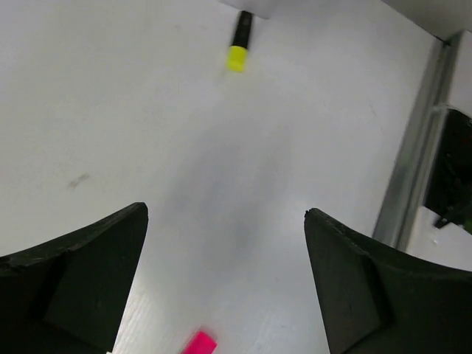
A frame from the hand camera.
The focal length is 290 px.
| gripper lateral delta to the pink highlighter at (202, 343) | left by 32 millimeters |
| the pink highlighter at (202, 343) depth (from camera) | 326 millimeters |
